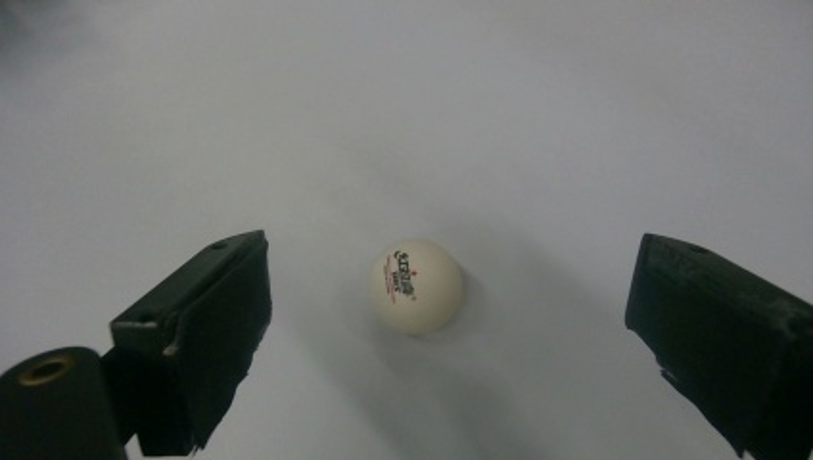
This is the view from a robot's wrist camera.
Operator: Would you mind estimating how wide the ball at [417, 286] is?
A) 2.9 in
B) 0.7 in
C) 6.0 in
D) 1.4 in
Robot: D) 1.4 in
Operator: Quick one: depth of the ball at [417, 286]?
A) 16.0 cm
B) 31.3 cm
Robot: A) 16.0 cm
